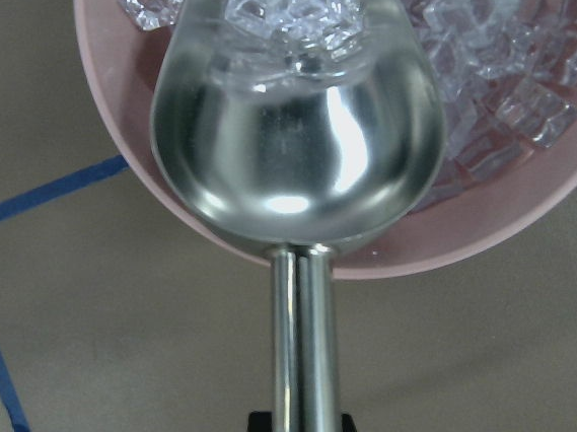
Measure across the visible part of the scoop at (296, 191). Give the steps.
Real span ≈ 8.4 cm
Edge pixels: (211, 228), (444, 127)
Span in pixels = √((444 − 211)² + (228 − 127)²) = 254 px
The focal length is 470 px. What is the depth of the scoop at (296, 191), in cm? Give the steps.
Distance from the camera = focal length × real span ÷ span in pixels = 470 × 8.4 ÷ 254 = 15.5 cm
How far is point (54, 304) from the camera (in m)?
0.27
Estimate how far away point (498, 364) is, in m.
0.25
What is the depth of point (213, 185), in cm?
14.8
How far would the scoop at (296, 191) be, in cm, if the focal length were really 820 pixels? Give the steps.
Distance from the camera = focal length × real span ÷ span in pixels = 820 × 8.4 ÷ 254 = 27.1 cm
